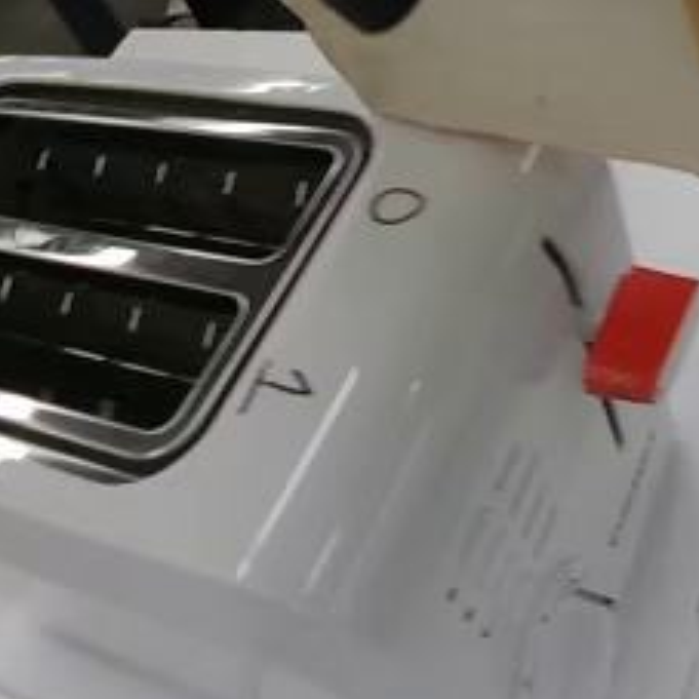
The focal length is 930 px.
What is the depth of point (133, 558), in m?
0.192
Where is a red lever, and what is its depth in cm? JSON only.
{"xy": [642, 331], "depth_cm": 23.3}
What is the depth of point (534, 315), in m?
0.226
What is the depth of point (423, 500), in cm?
20.0
